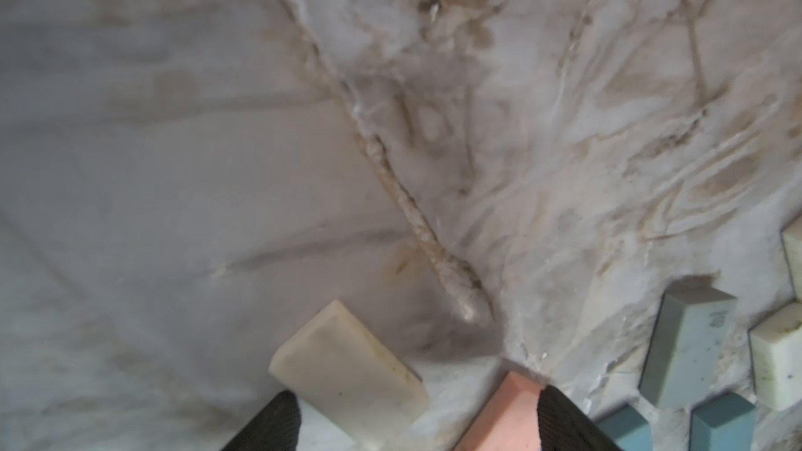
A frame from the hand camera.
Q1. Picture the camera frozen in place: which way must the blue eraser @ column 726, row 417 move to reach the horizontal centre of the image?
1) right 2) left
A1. 2

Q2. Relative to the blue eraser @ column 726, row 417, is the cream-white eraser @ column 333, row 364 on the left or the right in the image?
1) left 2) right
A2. 1

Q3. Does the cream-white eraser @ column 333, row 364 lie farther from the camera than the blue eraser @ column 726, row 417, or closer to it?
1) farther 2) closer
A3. 2

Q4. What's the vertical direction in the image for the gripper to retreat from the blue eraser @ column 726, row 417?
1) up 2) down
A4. 1

